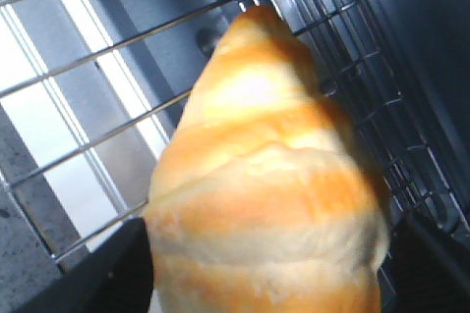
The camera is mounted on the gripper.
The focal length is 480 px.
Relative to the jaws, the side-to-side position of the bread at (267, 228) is 3 millimetres left.
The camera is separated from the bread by 112 millimetres.
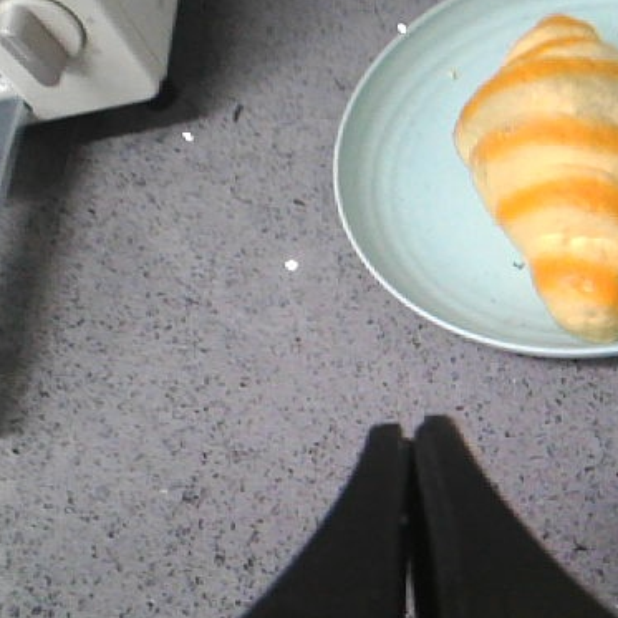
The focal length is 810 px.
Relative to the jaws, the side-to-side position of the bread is 55 millimetres right.
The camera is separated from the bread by 292 millimetres.
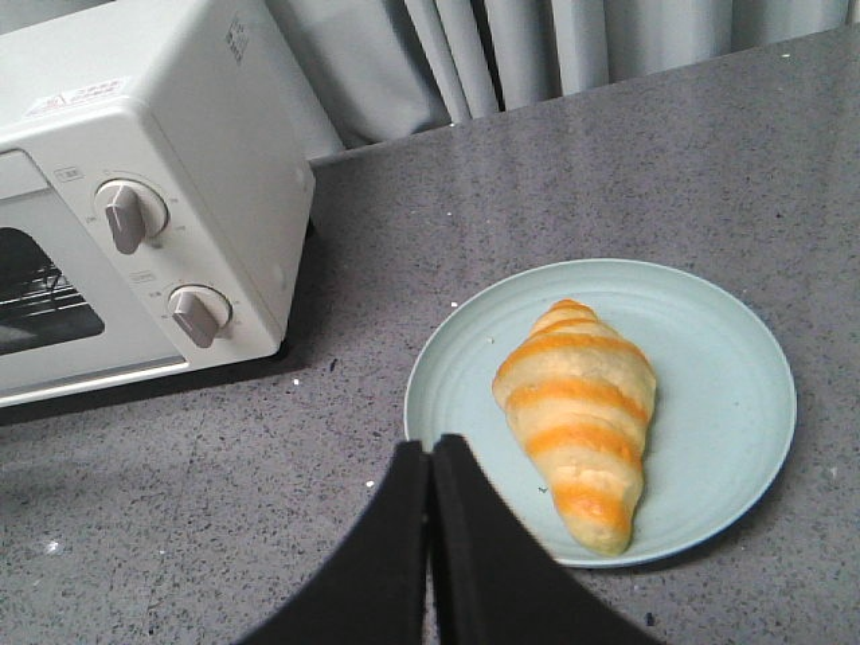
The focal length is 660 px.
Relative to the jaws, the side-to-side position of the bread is 71 millimetres right.
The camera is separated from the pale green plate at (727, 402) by 348 millimetres.
